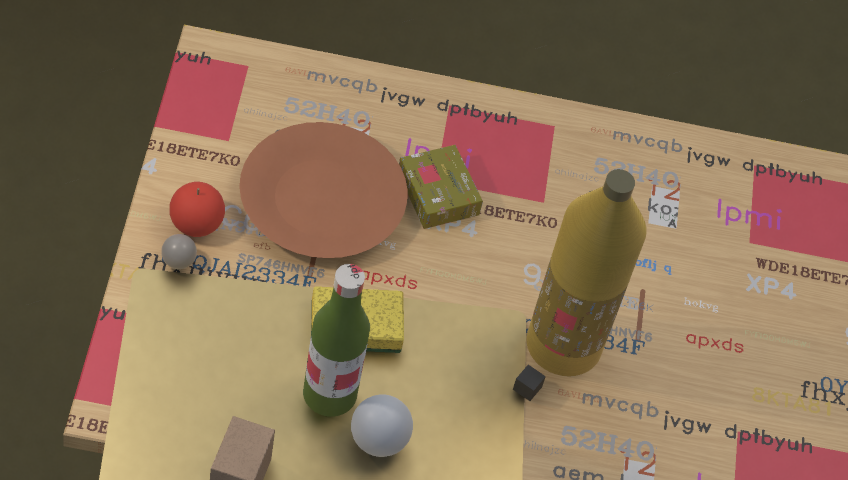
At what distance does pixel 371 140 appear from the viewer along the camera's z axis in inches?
92.89

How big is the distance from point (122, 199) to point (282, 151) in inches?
33.92

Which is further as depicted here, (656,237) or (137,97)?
(137,97)

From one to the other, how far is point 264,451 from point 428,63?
1446 millimetres

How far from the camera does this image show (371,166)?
2.351 meters

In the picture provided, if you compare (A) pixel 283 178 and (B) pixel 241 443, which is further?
(A) pixel 283 178

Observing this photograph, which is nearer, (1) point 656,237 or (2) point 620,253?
(2) point 620,253

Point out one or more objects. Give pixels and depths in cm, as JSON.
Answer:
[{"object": "bottle", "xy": [338, 346], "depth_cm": 204.6}]

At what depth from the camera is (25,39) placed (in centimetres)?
330.8

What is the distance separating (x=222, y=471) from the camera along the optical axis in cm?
203.2

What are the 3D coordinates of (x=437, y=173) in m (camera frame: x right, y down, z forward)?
(0.016, -0.078, 2.334)

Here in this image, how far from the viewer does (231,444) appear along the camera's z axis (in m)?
2.051

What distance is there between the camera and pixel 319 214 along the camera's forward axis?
7.580 feet

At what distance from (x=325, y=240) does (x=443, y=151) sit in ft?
0.609

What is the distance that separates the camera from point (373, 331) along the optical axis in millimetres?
2196

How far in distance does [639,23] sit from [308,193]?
1.328 meters

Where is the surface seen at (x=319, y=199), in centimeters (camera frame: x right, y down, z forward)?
(-12.3, -4.8, 232.3)

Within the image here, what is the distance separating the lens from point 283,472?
2114 millimetres
